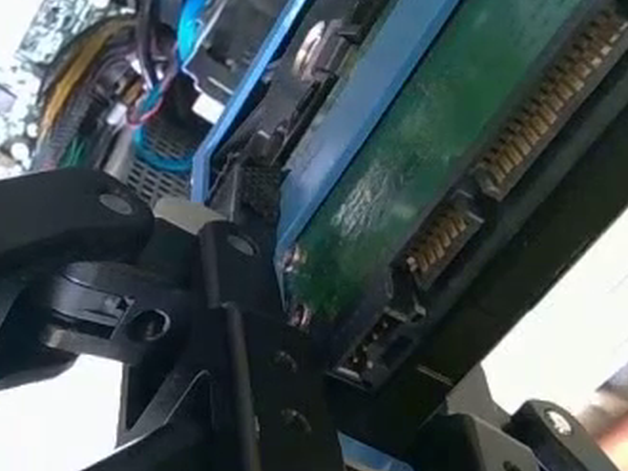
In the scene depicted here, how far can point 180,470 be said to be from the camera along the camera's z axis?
0.076m

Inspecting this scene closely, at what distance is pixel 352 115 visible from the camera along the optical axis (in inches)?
5.04

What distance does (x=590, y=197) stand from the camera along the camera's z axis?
8.8 centimetres

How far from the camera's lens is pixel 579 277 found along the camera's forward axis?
476 millimetres

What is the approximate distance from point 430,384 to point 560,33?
1.88 inches

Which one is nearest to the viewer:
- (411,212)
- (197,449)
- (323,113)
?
(197,449)

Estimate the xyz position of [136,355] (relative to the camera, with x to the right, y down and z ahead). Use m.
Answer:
(-0.025, 0.017, 0.105)

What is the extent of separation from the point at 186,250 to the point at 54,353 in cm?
2.5

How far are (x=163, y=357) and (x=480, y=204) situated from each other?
49 mm

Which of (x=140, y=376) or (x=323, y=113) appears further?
(x=323, y=113)

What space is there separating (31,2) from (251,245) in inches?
11.34

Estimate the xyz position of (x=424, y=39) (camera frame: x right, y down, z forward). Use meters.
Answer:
(0.016, -0.029, 0.114)

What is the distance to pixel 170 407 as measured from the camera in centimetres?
9.6

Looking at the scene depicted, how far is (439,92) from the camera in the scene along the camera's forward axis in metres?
0.107

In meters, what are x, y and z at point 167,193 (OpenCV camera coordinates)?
(-0.059, -0.017, 0.300)

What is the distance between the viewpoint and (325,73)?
151 mm

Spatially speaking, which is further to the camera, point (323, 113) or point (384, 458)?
point (323, 113)

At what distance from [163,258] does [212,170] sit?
8.4 centimetres

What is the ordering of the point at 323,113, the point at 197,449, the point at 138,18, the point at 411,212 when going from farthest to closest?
1. the point at 138,18
2. the point at 323,113
3. the point at 411,212
4. the point at 197,449

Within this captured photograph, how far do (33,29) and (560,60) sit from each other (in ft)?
1.077

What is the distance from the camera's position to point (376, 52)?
13.1cm

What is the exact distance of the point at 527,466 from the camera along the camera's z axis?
0.325 feet
